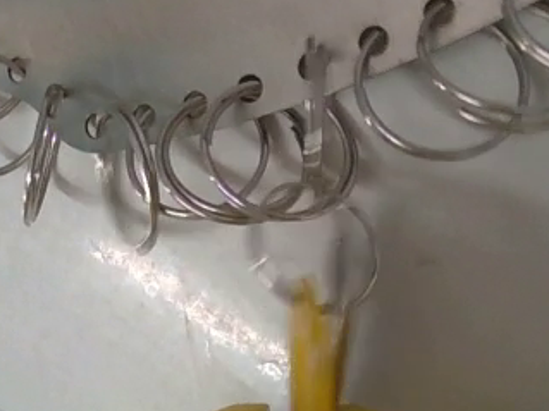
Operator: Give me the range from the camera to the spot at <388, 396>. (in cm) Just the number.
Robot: 10.3
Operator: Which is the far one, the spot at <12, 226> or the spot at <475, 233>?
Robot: spot at <12, 226>
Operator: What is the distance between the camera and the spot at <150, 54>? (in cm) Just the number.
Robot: 11.3
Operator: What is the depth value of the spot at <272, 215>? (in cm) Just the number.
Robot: 10.7
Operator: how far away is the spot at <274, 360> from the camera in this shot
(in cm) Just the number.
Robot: 11.0
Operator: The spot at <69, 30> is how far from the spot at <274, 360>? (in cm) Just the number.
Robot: 6.7
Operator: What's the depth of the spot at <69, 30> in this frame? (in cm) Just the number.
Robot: 11.9
